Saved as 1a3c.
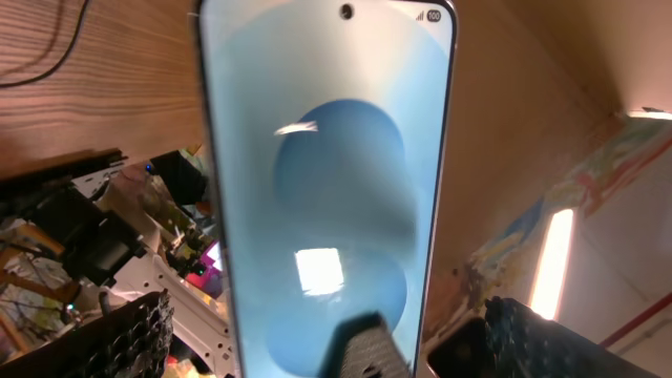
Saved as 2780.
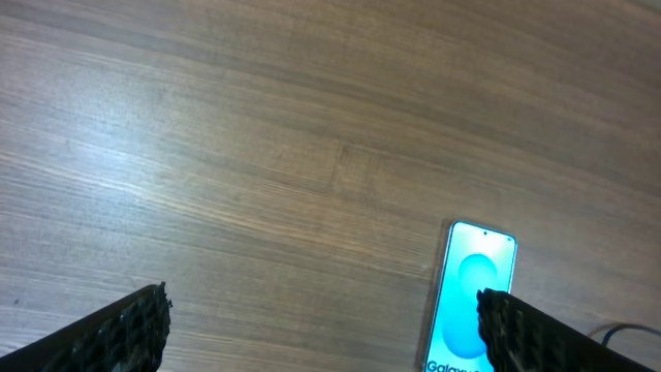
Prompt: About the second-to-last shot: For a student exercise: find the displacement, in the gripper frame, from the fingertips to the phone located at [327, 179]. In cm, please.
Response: 0.2 cm to the left, 3.4 cm up, 1.4 cm forward

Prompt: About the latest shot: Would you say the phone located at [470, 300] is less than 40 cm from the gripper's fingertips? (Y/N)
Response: Y

